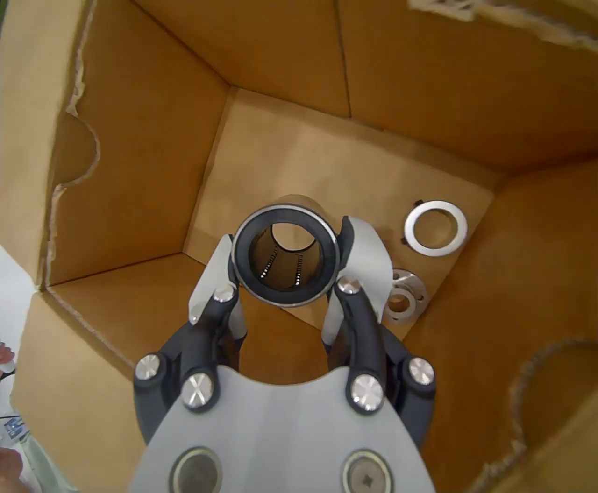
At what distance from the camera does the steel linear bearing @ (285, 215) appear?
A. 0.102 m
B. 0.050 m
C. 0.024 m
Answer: A
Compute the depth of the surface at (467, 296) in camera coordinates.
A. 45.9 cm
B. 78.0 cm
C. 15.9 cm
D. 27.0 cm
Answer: C
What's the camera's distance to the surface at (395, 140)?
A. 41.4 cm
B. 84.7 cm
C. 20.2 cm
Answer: C
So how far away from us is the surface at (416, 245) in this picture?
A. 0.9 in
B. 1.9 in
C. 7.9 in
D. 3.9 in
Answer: C
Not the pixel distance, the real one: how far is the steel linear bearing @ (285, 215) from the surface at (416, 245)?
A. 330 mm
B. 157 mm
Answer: B
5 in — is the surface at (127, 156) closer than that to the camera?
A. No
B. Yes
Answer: A
